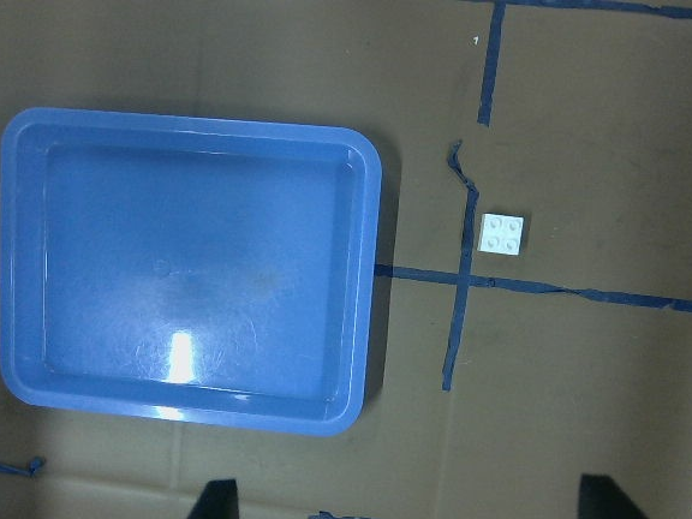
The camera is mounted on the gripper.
Give the pixel coordinates of the tray.
(194, 263)
